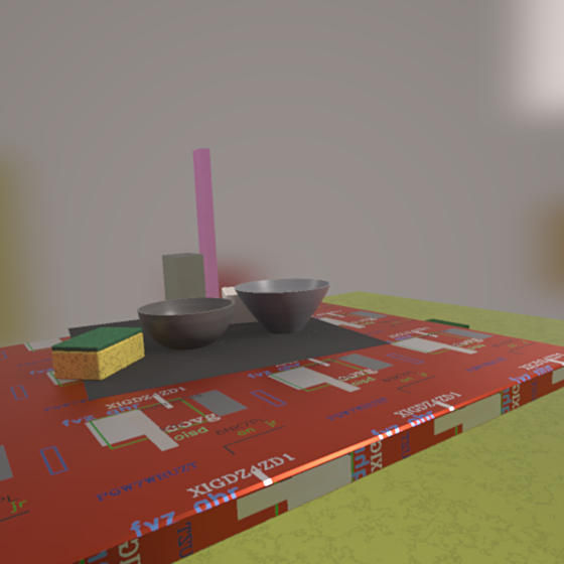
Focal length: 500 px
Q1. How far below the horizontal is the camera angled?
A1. 8 degrees.

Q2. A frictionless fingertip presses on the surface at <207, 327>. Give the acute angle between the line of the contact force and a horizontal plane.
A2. 24 degrees.

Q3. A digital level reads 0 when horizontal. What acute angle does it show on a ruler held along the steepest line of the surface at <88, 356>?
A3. 88 degrees.

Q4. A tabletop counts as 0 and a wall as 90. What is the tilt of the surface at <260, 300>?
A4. 61 degrees.

